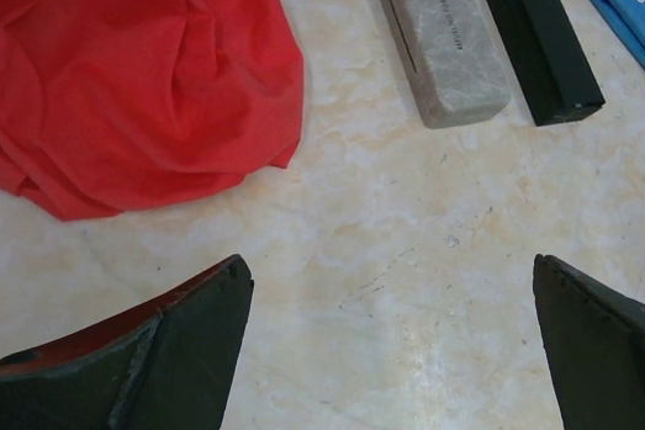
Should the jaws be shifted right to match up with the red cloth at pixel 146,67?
no

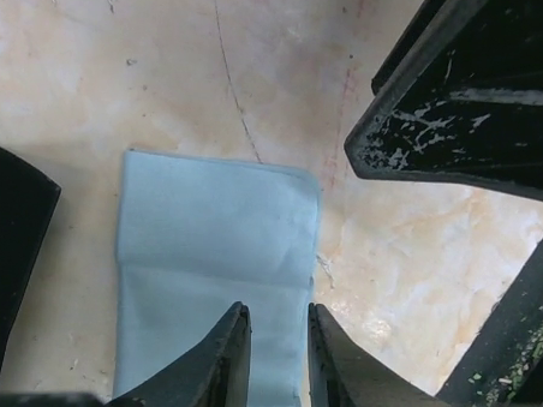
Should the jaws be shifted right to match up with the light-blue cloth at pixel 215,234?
no

